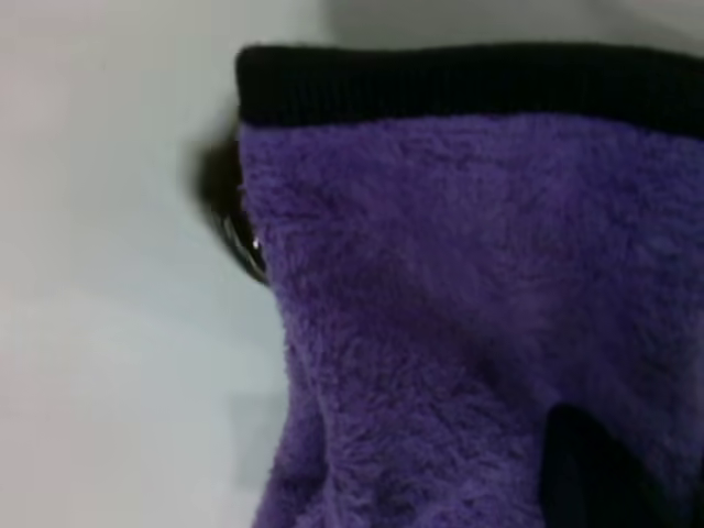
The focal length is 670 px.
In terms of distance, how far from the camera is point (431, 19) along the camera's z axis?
113mm

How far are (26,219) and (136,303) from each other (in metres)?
0.03

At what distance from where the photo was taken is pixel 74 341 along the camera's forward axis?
0.13 metres

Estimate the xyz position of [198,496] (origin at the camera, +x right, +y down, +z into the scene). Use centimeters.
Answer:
(-3.1, 4.8, 14.1)

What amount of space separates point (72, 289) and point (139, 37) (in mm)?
49

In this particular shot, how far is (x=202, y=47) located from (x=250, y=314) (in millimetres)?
49

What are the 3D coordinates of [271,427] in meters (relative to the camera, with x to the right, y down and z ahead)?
(-0.015, 0.032, 0.136)

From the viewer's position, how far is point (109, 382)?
0.443ft

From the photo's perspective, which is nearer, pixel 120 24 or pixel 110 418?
pixel 120 24

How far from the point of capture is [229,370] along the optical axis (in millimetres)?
133

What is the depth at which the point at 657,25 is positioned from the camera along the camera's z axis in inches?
4.36

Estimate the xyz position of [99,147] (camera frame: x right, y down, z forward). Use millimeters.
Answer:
(-45, -22, 123)

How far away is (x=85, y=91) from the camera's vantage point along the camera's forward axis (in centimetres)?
12.0

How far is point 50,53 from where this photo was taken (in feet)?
0.39

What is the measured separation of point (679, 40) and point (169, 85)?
0.09m

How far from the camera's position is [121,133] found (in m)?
0.12

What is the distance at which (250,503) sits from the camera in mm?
141

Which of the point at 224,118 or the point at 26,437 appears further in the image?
the point at 26,437

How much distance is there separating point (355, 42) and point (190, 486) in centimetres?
9.4

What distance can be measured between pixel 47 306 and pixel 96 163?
31 mm
